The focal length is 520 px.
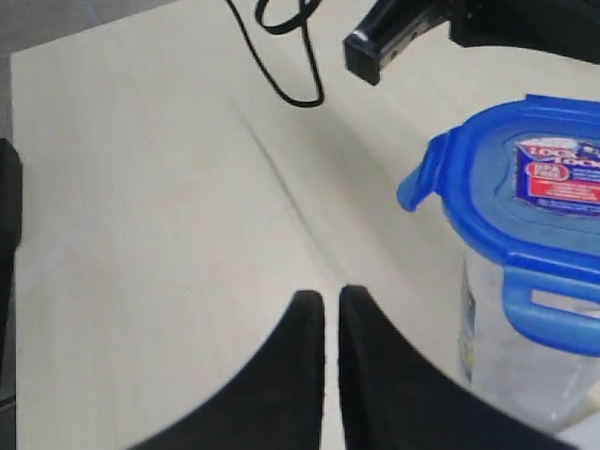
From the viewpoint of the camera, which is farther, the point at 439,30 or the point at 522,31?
the point at 439,30

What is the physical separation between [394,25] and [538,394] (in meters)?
0.191

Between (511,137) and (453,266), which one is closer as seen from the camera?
(511,137)

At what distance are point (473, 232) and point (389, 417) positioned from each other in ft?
0.429

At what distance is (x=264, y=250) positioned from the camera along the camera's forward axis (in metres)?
0.412

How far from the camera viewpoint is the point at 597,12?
226mm

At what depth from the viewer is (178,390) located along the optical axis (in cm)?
34.9

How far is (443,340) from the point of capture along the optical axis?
34.8 centimetres

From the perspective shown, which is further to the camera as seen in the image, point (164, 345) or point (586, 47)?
point (164, 345)

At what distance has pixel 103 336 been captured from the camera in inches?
15.00

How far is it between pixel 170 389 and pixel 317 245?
0.146 metres

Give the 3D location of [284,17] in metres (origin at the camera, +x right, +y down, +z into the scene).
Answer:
(-0.019, -0.255, 0.637)

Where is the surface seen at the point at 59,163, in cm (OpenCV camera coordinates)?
(-23.0, -5.9, 50.8)

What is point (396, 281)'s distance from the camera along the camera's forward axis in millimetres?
381

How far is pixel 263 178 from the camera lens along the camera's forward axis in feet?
1.519

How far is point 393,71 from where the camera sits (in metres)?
0.541

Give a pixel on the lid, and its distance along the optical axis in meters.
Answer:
(546, 199), 0.188 meters

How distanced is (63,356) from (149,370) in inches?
2.57
